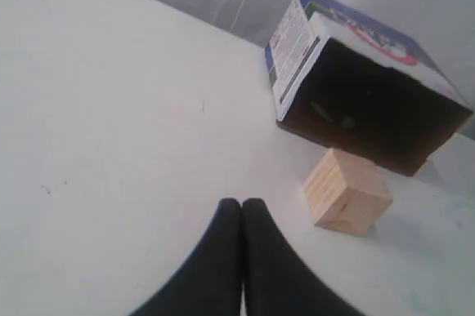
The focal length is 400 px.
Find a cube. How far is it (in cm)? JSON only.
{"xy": [347, 192], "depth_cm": 38.7}
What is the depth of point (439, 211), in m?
0.558
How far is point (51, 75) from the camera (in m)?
0.400
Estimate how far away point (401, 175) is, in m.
0.586
